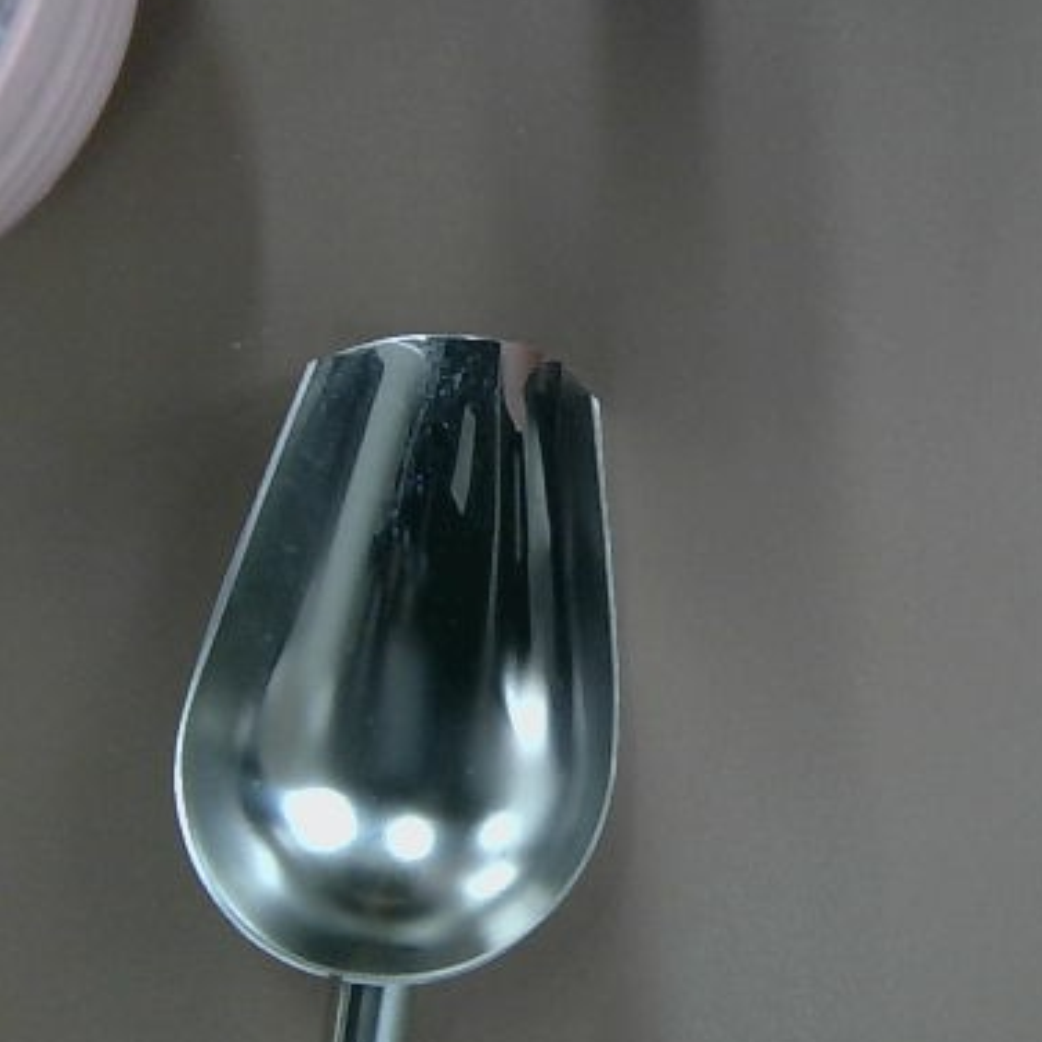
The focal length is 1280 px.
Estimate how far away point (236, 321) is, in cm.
32.0
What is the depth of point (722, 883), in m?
0.320
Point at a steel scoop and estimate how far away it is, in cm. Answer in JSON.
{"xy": [402, 733], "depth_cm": 29.4}
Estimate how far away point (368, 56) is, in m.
0.318
